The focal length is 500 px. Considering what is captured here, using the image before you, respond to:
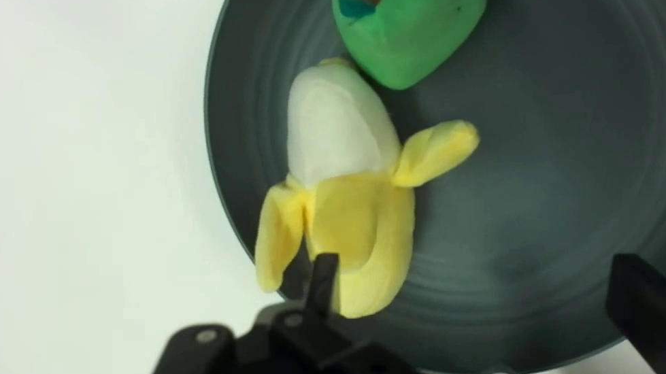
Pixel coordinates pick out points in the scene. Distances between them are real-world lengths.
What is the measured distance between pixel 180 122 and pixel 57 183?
3.90 inches

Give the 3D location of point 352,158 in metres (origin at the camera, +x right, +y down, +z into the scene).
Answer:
(0.008, -0.012, 0.209)

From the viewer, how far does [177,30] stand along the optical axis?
0.943 feet

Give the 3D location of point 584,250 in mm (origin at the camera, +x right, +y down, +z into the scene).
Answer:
(132, 33, 250)

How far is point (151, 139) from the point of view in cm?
30.9

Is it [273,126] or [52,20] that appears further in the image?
[52,20]

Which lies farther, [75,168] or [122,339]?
[122,339]

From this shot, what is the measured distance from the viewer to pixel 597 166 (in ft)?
0.79

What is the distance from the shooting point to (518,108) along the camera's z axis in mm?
245

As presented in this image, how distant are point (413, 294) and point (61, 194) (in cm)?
23.3

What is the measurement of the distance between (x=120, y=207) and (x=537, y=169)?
0.825 feet

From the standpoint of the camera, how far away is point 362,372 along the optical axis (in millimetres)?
89

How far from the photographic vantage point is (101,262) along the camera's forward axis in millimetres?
342

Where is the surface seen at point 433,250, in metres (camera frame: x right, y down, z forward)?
(0.057, 0.036, 0.274)

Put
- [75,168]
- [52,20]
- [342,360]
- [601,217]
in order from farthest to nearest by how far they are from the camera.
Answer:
[75,168] > [52,20] > [601,217] > [342,360]

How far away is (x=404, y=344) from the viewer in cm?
26.7

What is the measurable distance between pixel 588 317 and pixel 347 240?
0.14 m

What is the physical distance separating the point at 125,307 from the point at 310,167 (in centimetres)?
20.7

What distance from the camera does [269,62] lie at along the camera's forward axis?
261mm

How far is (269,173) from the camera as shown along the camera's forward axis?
10.69 inches

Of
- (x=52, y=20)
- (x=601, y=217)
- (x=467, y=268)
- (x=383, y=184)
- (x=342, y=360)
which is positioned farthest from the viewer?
(x=52, y=20)

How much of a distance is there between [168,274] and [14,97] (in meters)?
0.14

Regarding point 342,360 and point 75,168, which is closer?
point 342,360
